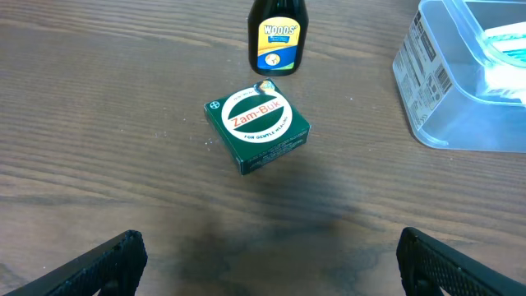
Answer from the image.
The gripper's vertical error to the container @ (461, 80), expressed in its own frame, is 3.4 centimeters up.
To center the small dark bottle @ (278, 17) on the tool axis, the gripper moves 1.1 centimeters to the right and 7.2 centimeters up.
Relative to the end effector, the container @ (461, 80) falls on the right.
The separation between the fingertips and the green Zam-Buk box @ (261, 127) measures 12.5 centimeters.
In the gripper's forward direction, the gap from the tips to the small dark bottle @ (278, 17) measures 17.3 centimeters.
